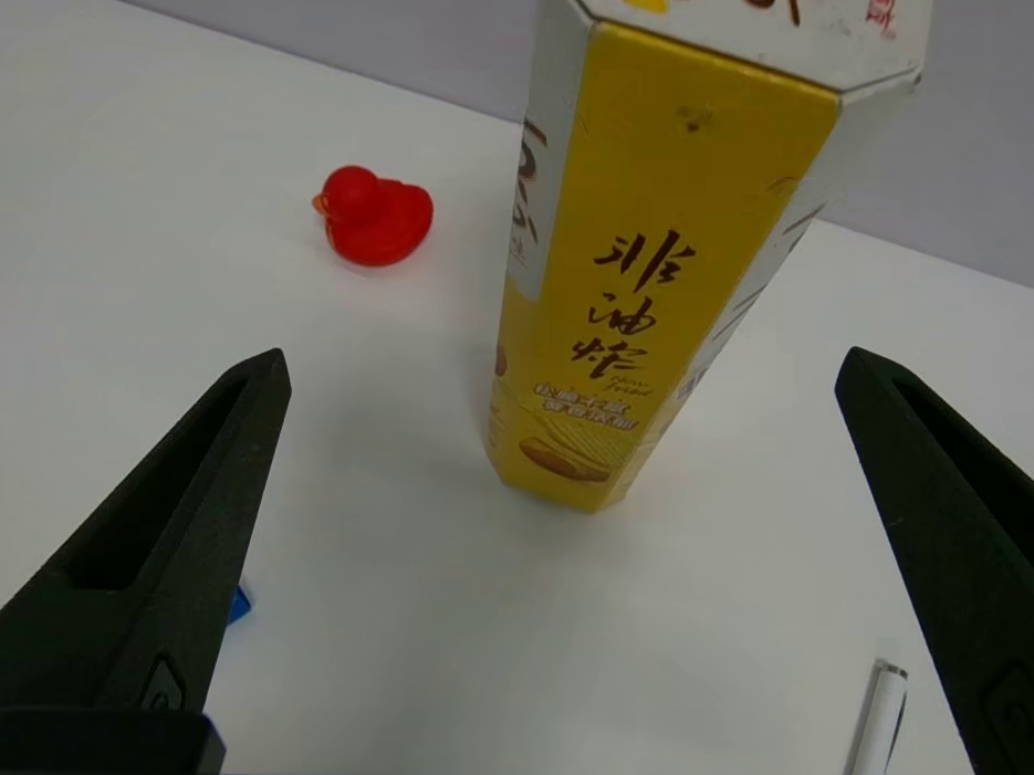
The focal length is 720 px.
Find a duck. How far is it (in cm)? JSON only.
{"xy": [377, 221], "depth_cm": 32.8}
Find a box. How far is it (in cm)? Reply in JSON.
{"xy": [648, 221], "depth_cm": 13.6}
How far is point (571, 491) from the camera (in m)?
0.275
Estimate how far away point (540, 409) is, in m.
0.224
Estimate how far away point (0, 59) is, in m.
0.399
